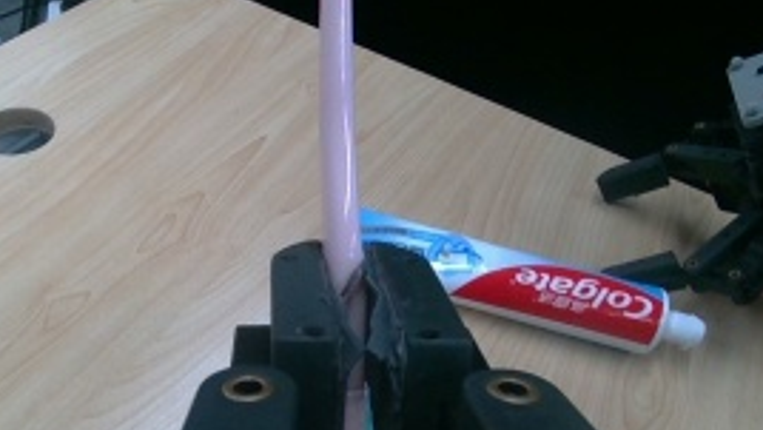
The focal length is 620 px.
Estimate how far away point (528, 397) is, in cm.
7.6
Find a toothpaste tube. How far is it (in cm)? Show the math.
Location: (599, 308)
Opposite edges: (519, 321), (537, 258)
Size in pixels = √((537 - 519)² + (321 - 258)²) = 66 px
Actual size ≈ 3.6 cm
Distance = focal length × actual size / size in pixels = 620 × 3.6 / 66 = 33.8 cm
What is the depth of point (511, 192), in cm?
42.6
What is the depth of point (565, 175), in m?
0.445
